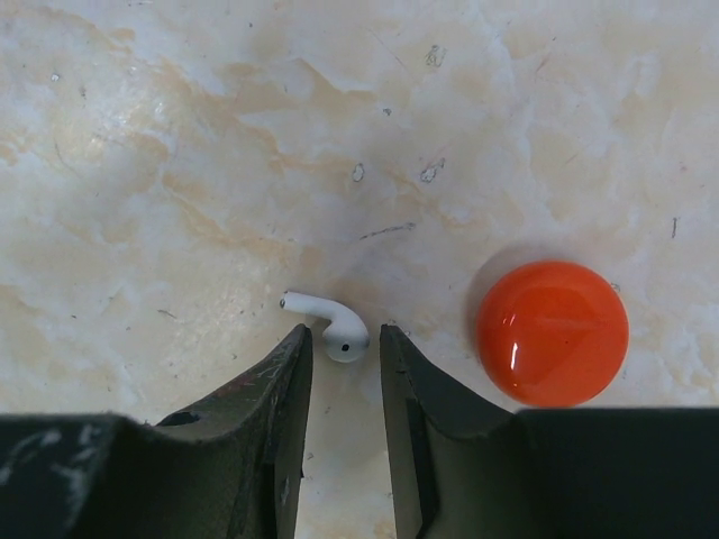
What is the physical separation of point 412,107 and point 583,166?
2.51 inches

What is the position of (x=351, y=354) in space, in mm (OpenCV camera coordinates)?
(-3, 27, 148)

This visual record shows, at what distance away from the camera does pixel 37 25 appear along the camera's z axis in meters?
0.139

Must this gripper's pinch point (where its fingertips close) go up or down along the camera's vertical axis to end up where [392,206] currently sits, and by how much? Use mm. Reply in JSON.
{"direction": "up", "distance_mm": 43}

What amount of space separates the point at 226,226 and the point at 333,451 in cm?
8.7

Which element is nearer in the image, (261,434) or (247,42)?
(261,434)

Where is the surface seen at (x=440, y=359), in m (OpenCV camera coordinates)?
(0.029, 0.031, 0.156)

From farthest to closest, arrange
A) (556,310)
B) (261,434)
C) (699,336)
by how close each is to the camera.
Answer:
(699,336) > (556,310) > (261,434)

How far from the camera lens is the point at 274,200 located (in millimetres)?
148

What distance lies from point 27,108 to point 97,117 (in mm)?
22

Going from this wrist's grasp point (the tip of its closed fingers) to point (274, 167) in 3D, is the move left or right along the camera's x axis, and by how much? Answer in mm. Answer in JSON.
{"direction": "left", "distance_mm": 25}

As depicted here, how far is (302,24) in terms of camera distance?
0.144 metres

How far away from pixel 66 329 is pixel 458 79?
0.516 feet

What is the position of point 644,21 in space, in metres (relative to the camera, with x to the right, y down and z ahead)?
(0.099, -0.087, 0.151)

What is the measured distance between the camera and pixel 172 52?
142 mm

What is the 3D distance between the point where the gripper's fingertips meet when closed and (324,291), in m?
0.016

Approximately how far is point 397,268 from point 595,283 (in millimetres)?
64

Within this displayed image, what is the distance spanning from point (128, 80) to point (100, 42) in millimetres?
14

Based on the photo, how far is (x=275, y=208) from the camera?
14.8 cm

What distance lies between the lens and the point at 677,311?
0.526ft

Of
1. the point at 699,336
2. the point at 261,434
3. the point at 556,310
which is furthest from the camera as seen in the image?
the point at 699,336

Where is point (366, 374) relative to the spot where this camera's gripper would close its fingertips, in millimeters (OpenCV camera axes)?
(6, 15, 6)

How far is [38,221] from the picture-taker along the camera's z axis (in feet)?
0.471

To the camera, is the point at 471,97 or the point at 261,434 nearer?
the point at 261,434

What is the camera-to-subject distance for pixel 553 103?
15.1cm

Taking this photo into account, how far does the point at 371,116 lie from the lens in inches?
5.81

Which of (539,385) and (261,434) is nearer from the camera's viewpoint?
(261,434)
